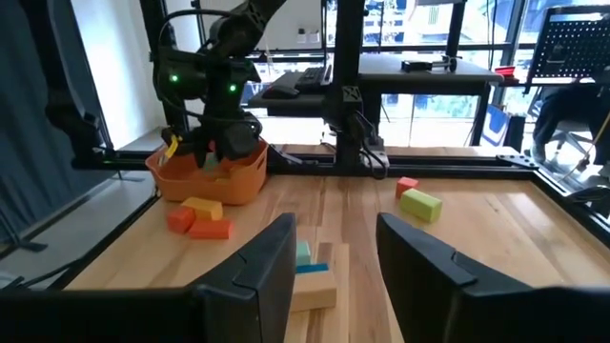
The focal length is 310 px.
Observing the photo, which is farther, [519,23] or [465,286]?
[519,23]

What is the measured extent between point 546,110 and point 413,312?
3098 mm

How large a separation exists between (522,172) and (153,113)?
3.380 m

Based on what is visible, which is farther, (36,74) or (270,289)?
(36,74)

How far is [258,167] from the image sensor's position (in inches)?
22.13

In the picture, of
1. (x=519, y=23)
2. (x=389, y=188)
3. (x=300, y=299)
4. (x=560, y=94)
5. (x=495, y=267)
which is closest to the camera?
(x=300, y=299)

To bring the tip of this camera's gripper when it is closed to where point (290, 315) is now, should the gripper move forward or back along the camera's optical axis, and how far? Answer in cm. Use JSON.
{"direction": "forward", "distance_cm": 23.7}

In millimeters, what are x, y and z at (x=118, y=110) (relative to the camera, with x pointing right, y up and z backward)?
(-1717, 543, -2746)

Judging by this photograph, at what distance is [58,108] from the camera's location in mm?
638

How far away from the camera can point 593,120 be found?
88.08 inches

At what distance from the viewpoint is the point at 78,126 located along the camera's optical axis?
2.178ft

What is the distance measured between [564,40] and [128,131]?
11.073ft

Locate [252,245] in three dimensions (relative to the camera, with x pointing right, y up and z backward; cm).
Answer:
(-1.5, -1.9, -7.9)

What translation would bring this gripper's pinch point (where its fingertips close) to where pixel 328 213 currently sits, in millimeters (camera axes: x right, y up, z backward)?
(18, -53, -421)

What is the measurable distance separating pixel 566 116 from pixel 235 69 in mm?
2874

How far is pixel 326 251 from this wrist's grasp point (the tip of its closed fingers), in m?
0.347

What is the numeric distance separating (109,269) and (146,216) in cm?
12.7

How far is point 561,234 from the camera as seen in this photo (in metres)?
0.465

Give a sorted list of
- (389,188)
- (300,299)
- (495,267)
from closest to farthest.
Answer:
(300,299) < (495,267) < (389,188)

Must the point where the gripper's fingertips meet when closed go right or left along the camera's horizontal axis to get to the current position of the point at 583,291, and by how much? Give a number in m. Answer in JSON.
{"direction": "right", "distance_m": 0.021}

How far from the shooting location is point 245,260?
0.070m

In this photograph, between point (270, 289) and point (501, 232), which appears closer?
point (270, 289)

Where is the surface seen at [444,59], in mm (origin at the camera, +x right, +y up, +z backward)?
(457, 388, -1067)

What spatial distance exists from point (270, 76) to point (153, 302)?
3.243 metres

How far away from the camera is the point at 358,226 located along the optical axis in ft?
1.630

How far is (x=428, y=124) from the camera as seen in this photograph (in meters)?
3.321

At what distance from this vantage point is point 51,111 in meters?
0.641
